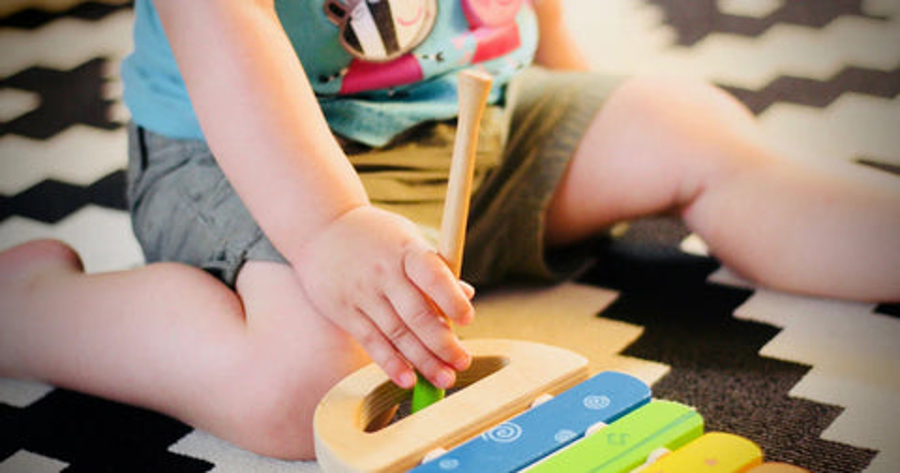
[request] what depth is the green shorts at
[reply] Roughly 991 millimetres.
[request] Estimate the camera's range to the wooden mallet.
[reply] Roughly 786 millimetres.
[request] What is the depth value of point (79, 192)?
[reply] Roughly 1200 millimetres.
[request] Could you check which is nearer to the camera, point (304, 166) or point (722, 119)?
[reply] Point (304, 166).
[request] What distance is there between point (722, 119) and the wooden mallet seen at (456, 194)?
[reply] Roughly 323 millimetres.
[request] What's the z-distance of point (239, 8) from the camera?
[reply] Roughly 892 millimetres.
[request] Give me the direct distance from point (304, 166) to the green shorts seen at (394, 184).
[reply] Roughly 134 millimetres.
